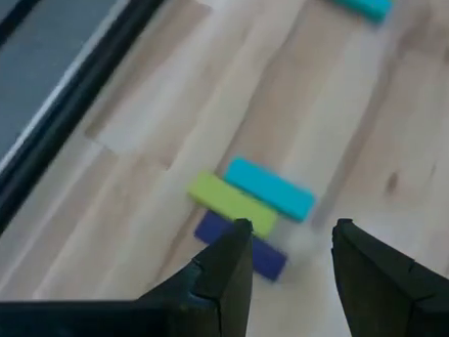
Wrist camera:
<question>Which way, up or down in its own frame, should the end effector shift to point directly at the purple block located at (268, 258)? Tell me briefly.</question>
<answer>Move down.</answer>
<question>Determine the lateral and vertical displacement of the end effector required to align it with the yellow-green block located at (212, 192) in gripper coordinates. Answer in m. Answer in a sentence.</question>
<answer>It's 0.053 metres to the left and 0.051 metres down in the gripper's frame.</answer>
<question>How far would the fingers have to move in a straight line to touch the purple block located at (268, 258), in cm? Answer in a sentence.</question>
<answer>The straight-line distance between the gripper tips and the purple block located at (268, 258) is 15.9 centimetres.</answer>
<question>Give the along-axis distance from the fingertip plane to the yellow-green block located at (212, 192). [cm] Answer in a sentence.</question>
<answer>Measured along the approach axis, the fingertips are short of the yellow-green block located at (212, 192) by 15.7 centimetres.</answer>
